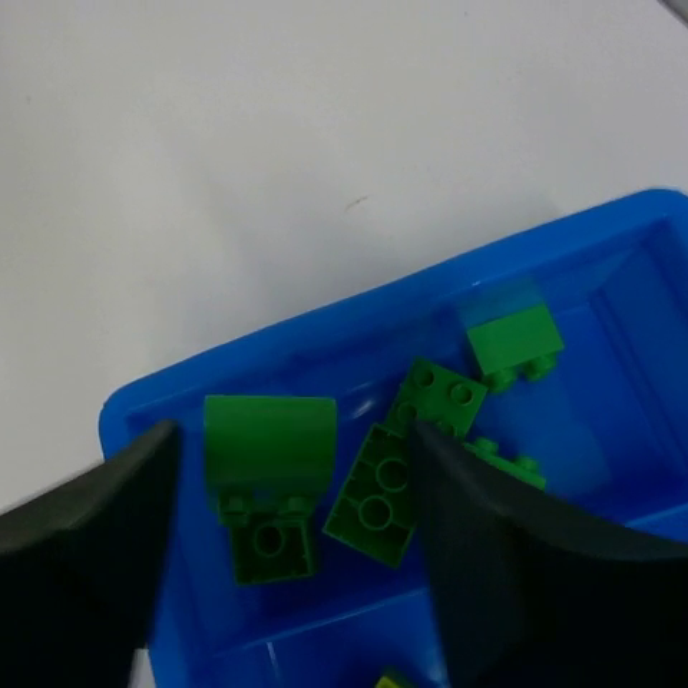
1. Distance of the blue tray at <634, 430> from the lens?
1) 65 centimeters 2) 22 centimeters 3) 111 centimeters 4) 38 centimeters
2
2. Before I do anything, I need to know how wide the green lego at <523, 340> is. Measure in centimetres. No need to be exact.
3 centimeters
3. what depth is the green lego at <523, 340> at
1) 21 centimeters 2) 42 centimeters
1
4. what's the real distance the blue tray at <634, 430> to the green lego at <523, 340>
1) 3 centimeters 2) 6 centimeters
2
